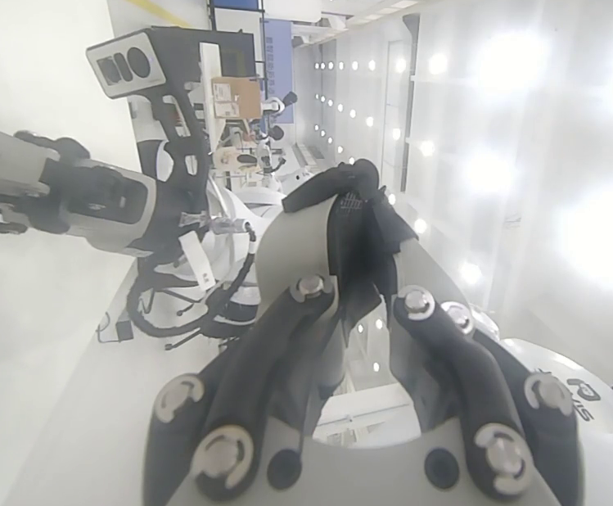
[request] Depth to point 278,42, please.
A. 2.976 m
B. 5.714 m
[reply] B
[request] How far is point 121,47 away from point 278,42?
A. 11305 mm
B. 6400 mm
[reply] B
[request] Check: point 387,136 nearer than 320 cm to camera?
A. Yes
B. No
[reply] B
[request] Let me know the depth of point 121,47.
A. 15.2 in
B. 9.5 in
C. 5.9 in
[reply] B
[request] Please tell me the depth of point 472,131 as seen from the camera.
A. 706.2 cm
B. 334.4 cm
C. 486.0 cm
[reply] C
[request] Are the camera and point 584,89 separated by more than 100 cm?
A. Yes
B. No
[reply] A
